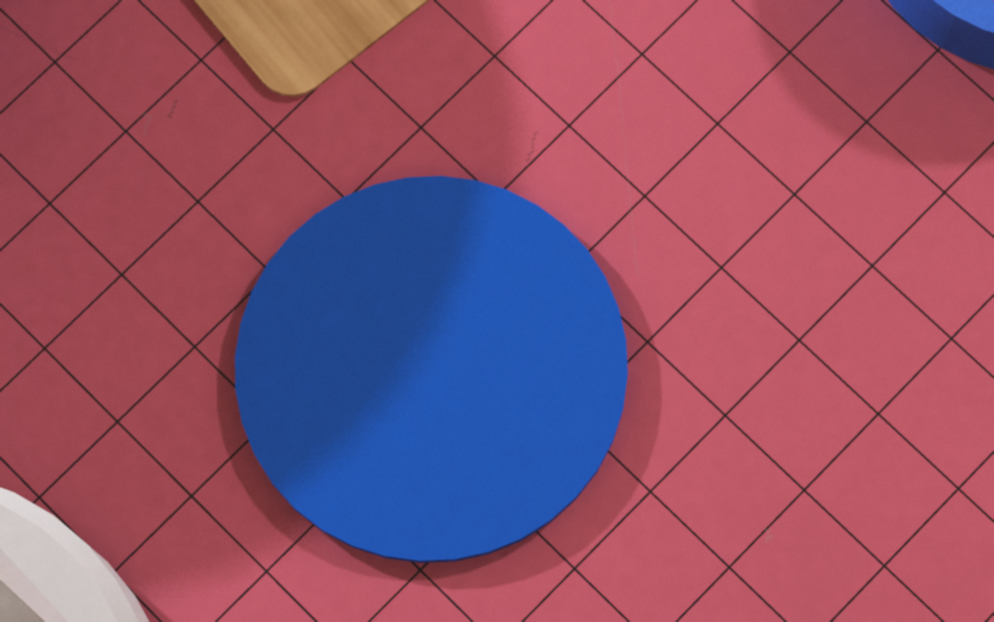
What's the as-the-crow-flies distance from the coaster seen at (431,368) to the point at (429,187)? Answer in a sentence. The 3D distance between the coaster seen at (431,368) and the point at (429,187) comes to 46 mm.
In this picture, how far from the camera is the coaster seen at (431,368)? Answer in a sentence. The camera is separated from the coaster seen at (431,368) by 652 mm.
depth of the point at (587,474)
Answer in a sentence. The photo places the point at (587,474) at a depth of 644 mm.
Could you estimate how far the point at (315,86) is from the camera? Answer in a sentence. The distance between the lens and the point at (315,86) is 672 mm.
